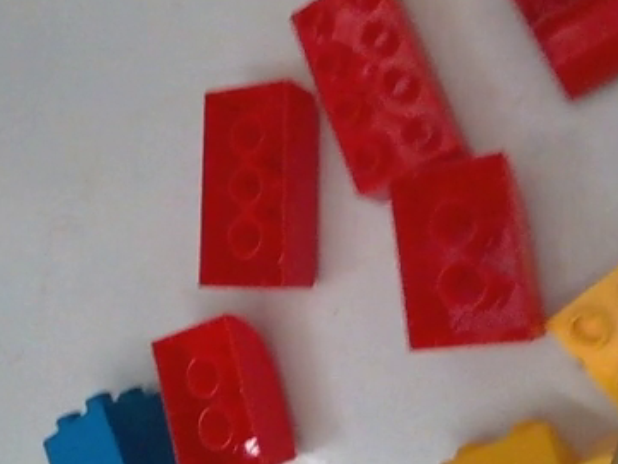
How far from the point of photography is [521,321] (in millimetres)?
167

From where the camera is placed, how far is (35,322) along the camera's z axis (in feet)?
0.912

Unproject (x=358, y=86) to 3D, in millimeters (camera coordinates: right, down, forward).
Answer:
(14, -43, 197)

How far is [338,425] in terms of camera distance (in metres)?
0.211

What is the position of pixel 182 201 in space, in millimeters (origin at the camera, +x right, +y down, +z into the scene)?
(-47, -11, 247)

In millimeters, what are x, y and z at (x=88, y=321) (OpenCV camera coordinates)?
(-88, 36, 264)

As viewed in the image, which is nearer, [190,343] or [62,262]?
[190,343]

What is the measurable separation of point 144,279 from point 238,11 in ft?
0.347

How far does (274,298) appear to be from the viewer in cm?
22.5

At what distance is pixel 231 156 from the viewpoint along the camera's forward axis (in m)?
0.213

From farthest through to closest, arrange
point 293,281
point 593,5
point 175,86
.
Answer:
point 175,86 → point 293,281 → point 593,5

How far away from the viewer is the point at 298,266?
206 mm

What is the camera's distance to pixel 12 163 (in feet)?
0.964

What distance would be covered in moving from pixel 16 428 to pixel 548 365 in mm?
215

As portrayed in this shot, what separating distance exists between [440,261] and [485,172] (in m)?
0.025

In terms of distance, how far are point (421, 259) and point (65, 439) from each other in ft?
0.438

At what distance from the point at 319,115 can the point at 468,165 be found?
6.3 cm

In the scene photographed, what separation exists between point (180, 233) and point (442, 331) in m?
0.111

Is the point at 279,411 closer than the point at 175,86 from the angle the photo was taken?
Yes

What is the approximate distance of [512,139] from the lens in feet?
0.636

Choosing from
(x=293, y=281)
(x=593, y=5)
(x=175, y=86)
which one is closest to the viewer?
(x=593, y=5)

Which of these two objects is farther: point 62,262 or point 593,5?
point 62,262

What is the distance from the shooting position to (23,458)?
274 millimetres
